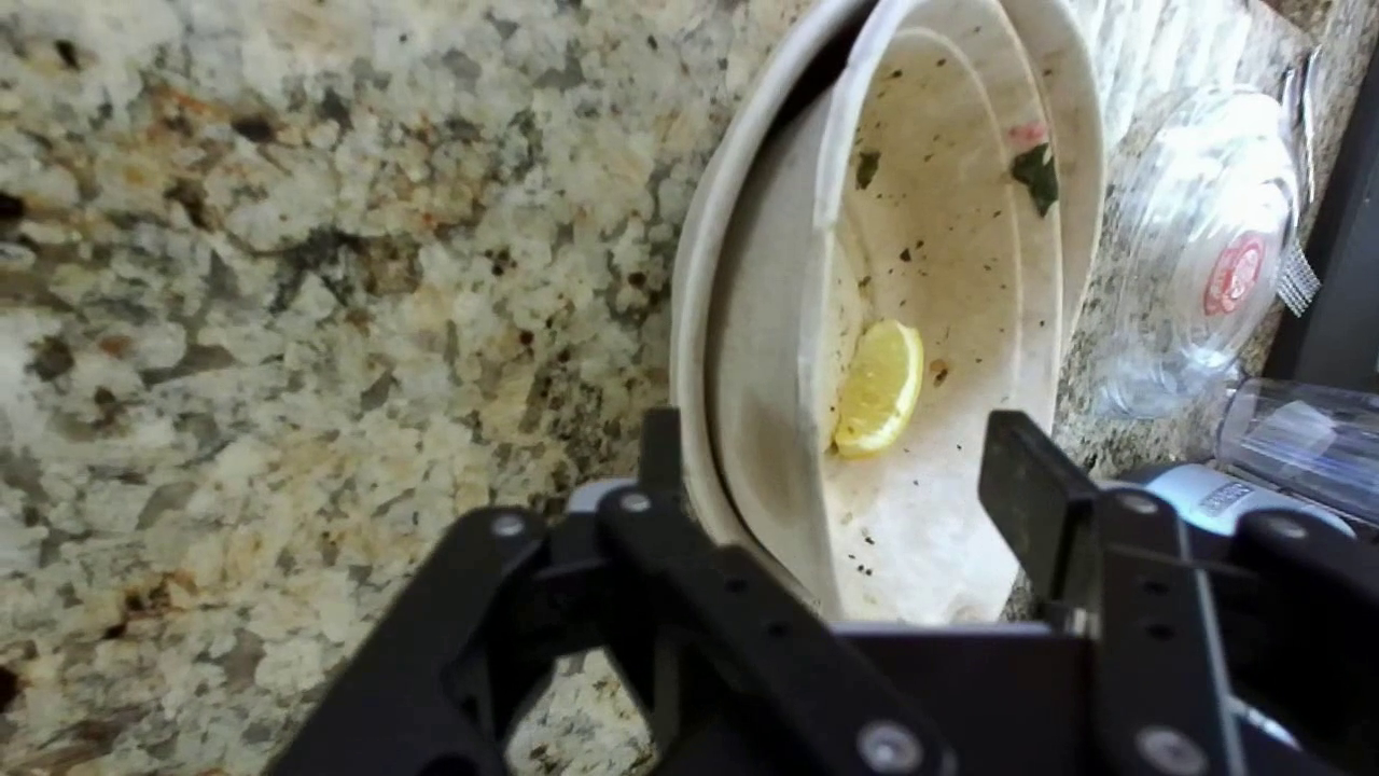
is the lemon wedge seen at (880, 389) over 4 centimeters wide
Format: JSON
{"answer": false}

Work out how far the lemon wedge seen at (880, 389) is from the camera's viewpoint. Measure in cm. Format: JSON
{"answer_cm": 30.6}

